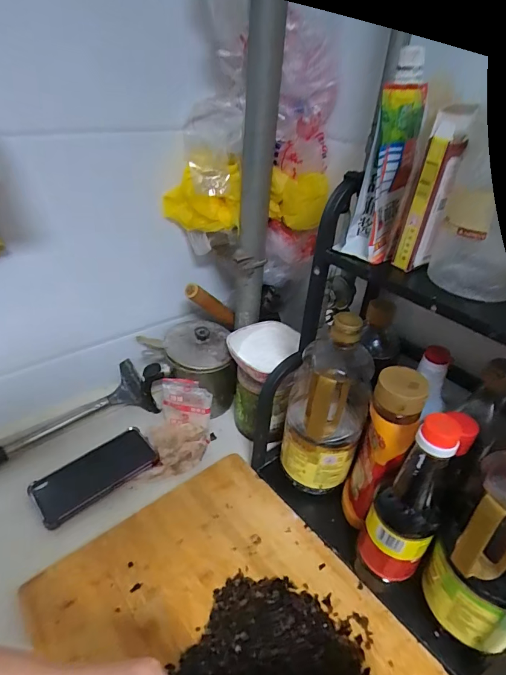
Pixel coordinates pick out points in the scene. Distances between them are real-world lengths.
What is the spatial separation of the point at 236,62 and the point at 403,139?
229 mm

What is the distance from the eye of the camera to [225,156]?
554 millimetres

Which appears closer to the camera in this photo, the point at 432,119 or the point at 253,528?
the point at 432,119

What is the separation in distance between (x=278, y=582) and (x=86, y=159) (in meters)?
0.57

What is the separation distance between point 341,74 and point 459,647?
64.5cm

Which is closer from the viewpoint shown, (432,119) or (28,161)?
(432,119)

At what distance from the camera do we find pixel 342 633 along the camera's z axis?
0.43m

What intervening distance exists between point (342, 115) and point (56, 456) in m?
0.65

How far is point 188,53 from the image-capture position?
0.36m

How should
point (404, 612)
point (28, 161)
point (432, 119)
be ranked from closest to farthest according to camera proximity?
1. point (432, 119)
2. point (404, 612)
3. point (28, 161)

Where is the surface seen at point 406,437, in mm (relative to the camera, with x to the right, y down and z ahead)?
(157, 103, 417)

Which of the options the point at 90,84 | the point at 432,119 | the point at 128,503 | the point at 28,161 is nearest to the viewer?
the point at 432,119

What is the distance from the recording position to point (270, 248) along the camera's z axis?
608 mm

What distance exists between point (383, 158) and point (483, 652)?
48.2 centimetres

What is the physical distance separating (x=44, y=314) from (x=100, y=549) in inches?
13.06

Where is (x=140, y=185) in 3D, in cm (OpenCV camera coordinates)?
(-16.4, -22.1, 59.0)

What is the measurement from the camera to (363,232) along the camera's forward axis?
1.398 ft

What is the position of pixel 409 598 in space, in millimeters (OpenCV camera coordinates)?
(174, 290, 452)

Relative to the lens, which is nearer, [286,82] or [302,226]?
[286,82]

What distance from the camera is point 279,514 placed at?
0.54 m

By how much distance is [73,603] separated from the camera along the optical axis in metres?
0.45

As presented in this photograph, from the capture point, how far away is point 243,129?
1.711 feet

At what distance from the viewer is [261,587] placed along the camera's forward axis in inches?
17.90
